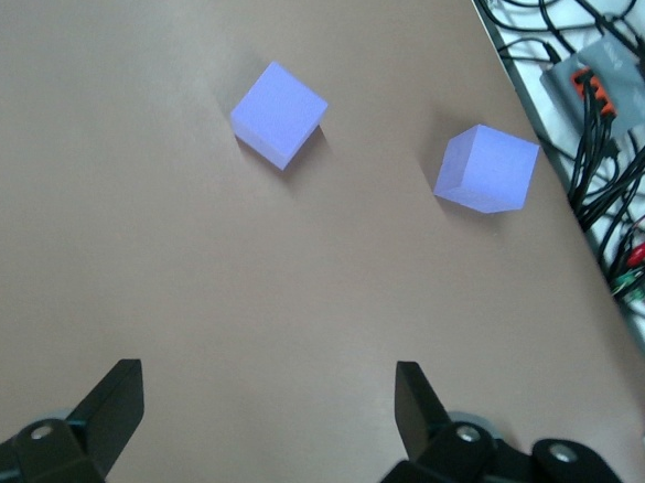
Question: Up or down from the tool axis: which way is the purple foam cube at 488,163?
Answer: up

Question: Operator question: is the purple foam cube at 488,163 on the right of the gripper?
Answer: yes

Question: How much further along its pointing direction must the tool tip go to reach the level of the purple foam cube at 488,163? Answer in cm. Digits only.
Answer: 22.0

